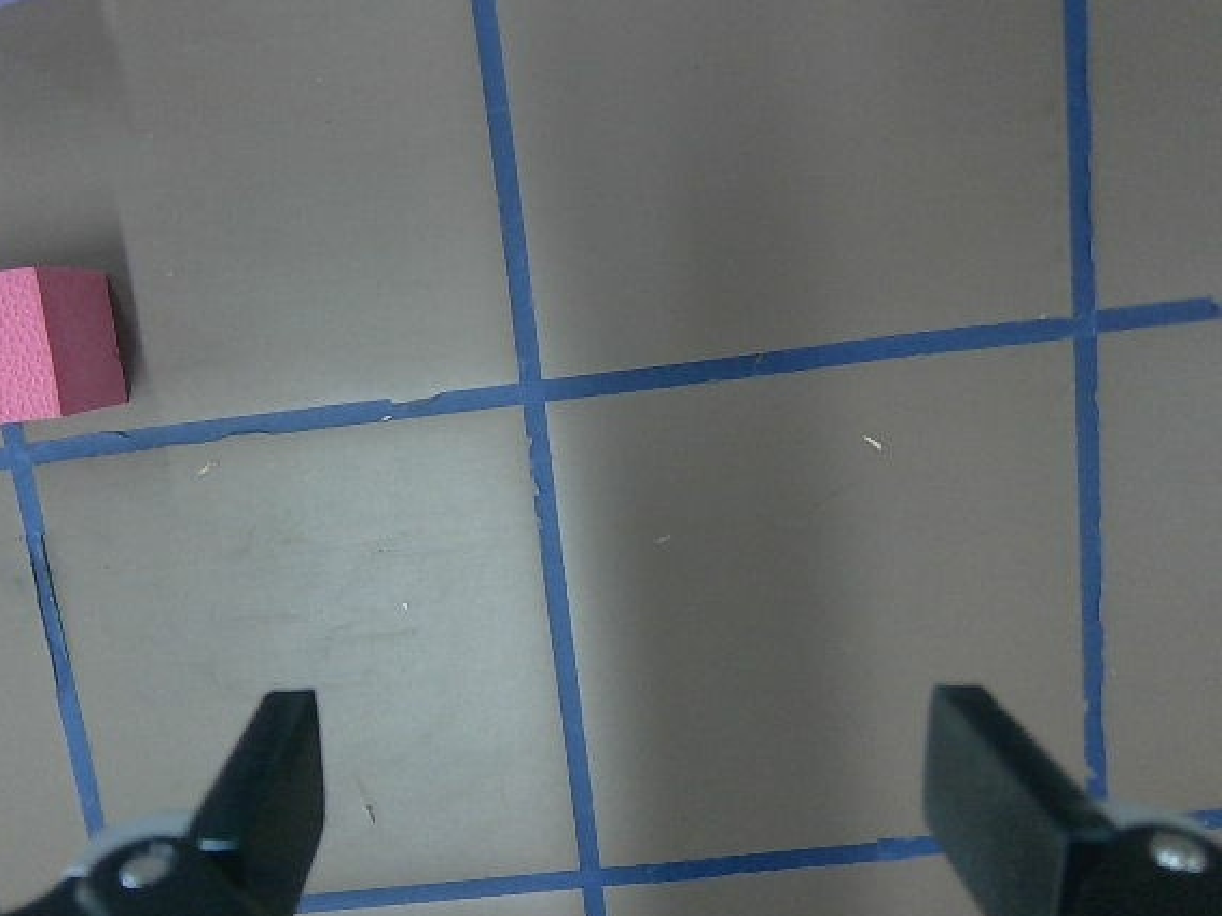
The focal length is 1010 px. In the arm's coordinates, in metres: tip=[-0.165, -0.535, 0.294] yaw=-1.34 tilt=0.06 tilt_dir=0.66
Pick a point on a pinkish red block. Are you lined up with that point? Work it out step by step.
Pinkish red block: at (3, 345)
Going straight down, the gripper lands at: (607, 447)
Gap right in the image: about -0.235 m
Gap up in the image: about 0.050 m
Image right, in the arm's axes = (cos(yaw), sin(yaw)) = (cos(-1.34), sin(-1.34)) = (0.229, -0.973)
Image up, in the arm's axes = (-sin(yaw), cos(yaw)) = (0.973, 0.229)
Move = gap right * image right + gap up * image up = -0.235 * (0.229, -0.973) + 0.050 * (0.973, 0.229) = (-0.005, 0.240) m
Goal = tip + move = (-0.165, -0.535) + (-0.005, 0.240) = (-0.170, -0.295) m
Distance to move = sqrt((-0.005)^2 + 0.240^2) = 0.240 m
Lined up (within 0.02 m)? 0.240 >= 0.02, so no
